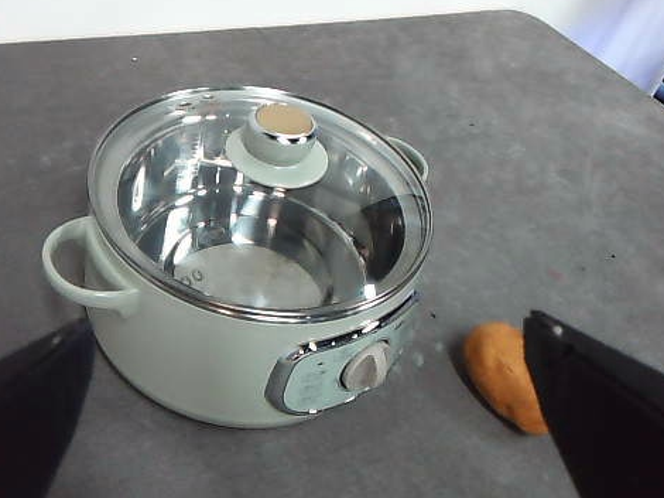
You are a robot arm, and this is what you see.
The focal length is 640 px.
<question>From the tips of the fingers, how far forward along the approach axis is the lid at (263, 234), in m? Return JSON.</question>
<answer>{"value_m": 0.408}</answer>
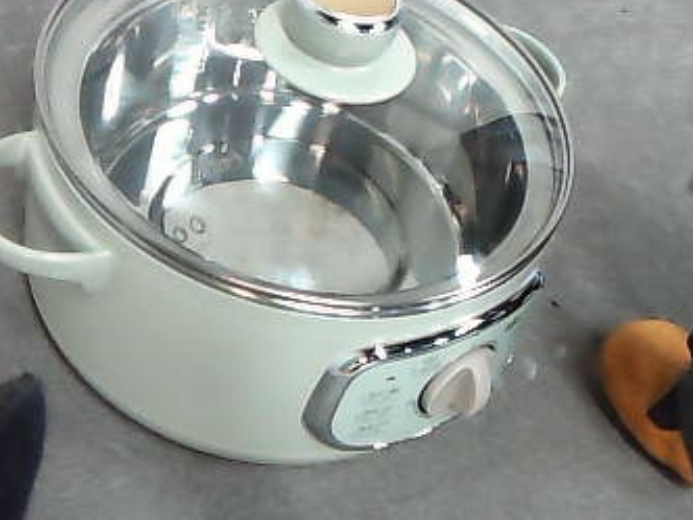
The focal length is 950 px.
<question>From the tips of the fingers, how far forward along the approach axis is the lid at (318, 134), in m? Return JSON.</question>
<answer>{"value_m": 0.393}</answer>
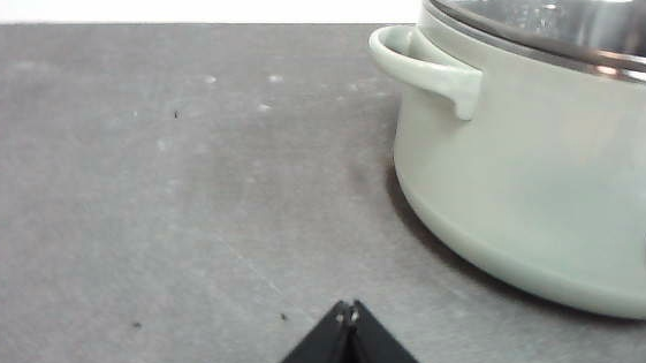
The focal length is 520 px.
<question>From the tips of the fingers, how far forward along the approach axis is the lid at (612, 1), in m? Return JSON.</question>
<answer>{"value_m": 0.298}</answer>
